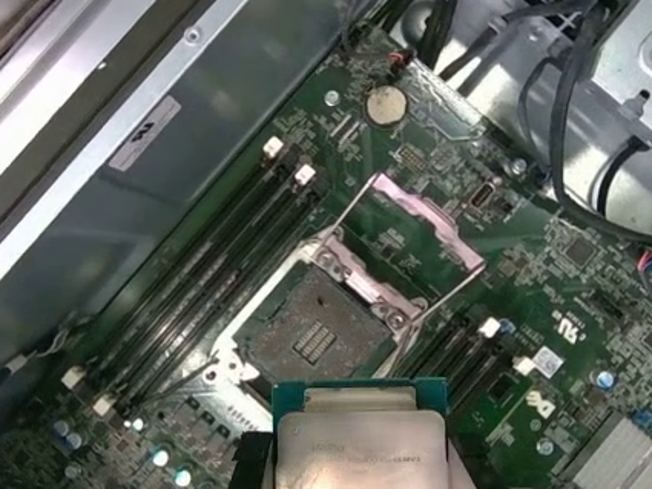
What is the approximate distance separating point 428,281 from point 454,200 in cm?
4.3

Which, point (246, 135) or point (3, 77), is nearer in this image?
point (246, 135)

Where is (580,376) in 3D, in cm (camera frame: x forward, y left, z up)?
(30.5, -12.7, -6.6)

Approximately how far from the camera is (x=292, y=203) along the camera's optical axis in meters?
0.305

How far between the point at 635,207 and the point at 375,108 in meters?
0.148

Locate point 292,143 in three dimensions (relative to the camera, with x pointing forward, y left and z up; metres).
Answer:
(0.309, 0.017, 0.052)

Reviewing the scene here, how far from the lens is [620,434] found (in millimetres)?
295

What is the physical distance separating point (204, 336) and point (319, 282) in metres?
0.064

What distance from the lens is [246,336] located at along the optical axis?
0.305 meters

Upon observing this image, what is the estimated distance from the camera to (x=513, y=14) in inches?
12.45

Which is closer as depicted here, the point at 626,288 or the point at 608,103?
the point at 608,103

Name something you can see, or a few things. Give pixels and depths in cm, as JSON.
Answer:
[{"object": "cpu cover", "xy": [434, 219], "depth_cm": 30.7}]

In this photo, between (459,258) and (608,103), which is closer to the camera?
(608,103)

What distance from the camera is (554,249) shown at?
0.307m

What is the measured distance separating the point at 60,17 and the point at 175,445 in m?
0.240

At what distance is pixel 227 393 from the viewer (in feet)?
1.001

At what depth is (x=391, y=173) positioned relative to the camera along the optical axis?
30.8cm

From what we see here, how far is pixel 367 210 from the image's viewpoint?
1.009 feet
